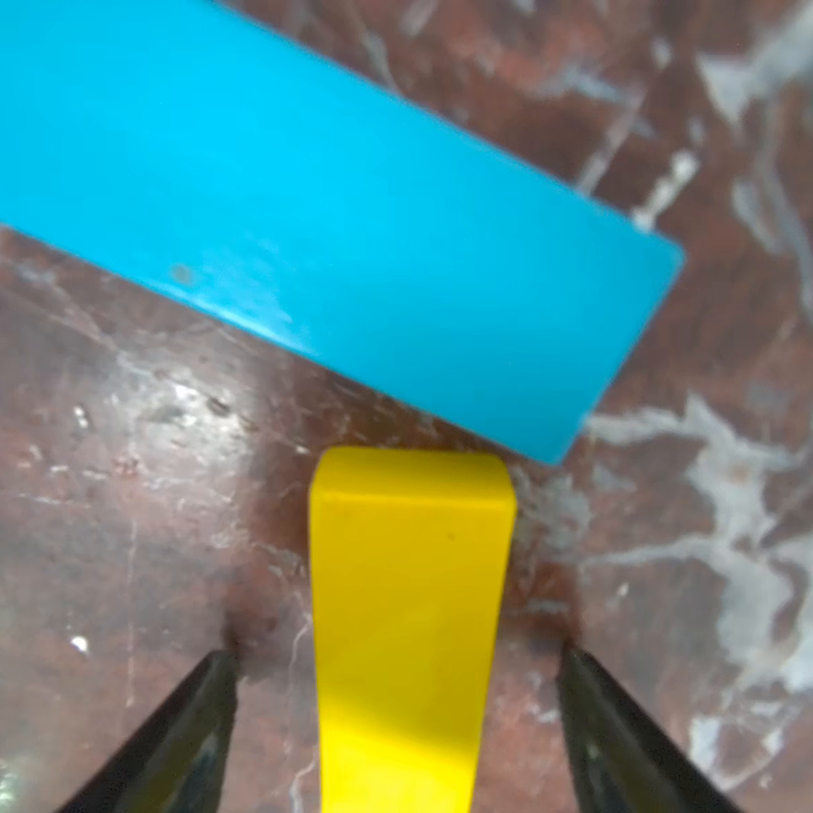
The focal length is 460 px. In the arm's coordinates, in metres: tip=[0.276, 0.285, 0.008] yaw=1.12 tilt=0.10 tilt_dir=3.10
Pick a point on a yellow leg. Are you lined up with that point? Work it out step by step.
Yellow leg: at (410, 599)
Going straight down, the gripper lands at: (400, 666)
Offset right in the image ~ 0.002 m
Offset up in the image ~ 0.030 m
Image right, in the arm's axes = (cos(yaw), sin(yaw)) = (cos(1.12), sin(1.12)) = (0.436, 0.900)
Image up, in the arm's axes = (-sin(yaw), cos(yaw)) = (-0.900, 0.436)
Move = offset right * image right + offset up * image up = 0.002 * (0.436, 0.900) + 0.030 * (-0.900, 0.436) = (-0.026, 0.015) m
Goal = tip + move = (0.276, 0.285) + (-0.026, 0.015) = (0.250, 0.300) m
Distance to move = sqrt((-0.026)**2 + 0.015**2) = 0.030 m
Lined up (within 0.02 m)? 0.030 >= 0.02, so no
